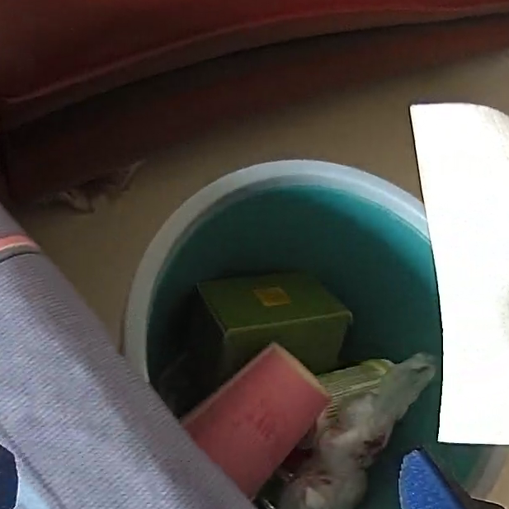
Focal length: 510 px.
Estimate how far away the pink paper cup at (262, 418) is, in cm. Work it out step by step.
Real span ≈ 5.9 cm
Edges: (227, 382), (293, 450)
Span in the image = √((293 - 227)² + (450 - 382)²) = 95 px
Depth = focal length · real span / span in the image = 510 · 5.9 / 95 = 31.7 cm
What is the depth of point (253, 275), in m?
0.371
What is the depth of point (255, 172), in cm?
28.2
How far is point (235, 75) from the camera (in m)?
0.566
